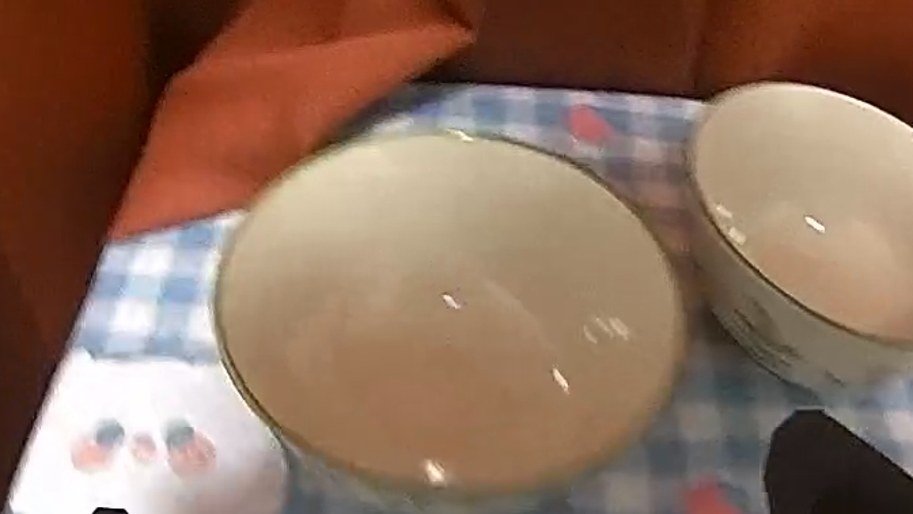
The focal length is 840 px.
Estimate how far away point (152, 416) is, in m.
0.279
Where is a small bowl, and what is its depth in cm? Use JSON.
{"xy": [449, 321], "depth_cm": 26.1}
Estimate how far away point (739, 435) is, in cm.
26.3
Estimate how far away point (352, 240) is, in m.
0.255
